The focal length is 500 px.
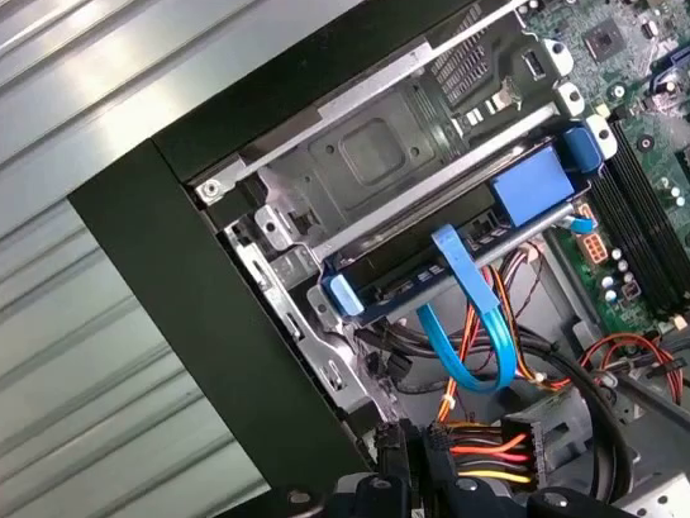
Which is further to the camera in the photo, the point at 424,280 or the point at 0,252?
the point at 0,252

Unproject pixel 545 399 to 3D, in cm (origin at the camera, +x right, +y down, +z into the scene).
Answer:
(12.3, 8.6, 30.1)

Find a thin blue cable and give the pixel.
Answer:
[503,342]

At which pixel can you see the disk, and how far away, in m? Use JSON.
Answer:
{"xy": [529, 181], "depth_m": 0.187}

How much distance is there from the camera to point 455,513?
0.102 m

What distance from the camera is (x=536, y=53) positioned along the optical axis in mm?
186

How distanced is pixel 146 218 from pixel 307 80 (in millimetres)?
72

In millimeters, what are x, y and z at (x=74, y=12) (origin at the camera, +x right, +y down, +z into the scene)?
(-174, -159, 327)

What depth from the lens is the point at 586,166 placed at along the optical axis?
0.598 feet

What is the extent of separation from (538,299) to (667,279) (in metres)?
0.088

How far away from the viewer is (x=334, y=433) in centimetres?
18.4

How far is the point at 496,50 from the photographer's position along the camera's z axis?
21.0cm

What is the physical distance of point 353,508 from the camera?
0.103m

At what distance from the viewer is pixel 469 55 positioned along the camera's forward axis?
244 millimetres

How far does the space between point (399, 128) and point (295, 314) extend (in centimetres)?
19.6

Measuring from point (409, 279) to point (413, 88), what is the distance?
18.3 centimetres

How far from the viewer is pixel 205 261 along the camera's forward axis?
175mm

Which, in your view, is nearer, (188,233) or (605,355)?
(188,233)

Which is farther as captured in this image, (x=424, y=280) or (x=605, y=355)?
(x=605, y=355)
